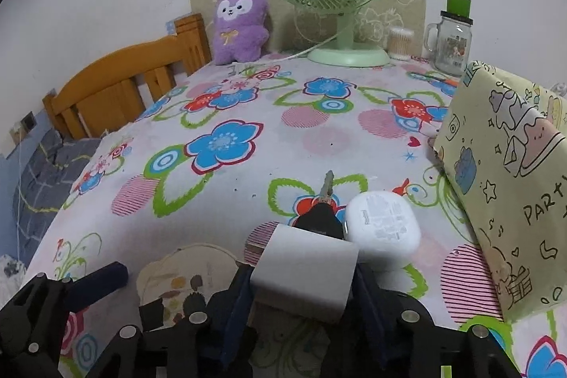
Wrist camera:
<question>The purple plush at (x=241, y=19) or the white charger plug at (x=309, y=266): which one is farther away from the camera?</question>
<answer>purple plush</answer>
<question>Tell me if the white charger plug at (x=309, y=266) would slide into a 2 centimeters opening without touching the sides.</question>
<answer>No</answer>
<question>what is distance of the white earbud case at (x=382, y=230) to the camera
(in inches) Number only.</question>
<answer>5.1</answer>
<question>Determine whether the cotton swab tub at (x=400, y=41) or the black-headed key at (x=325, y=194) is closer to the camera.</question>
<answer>black-headed key</answer>
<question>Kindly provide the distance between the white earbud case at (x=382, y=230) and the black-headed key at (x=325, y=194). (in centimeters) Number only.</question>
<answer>6.0</answer>
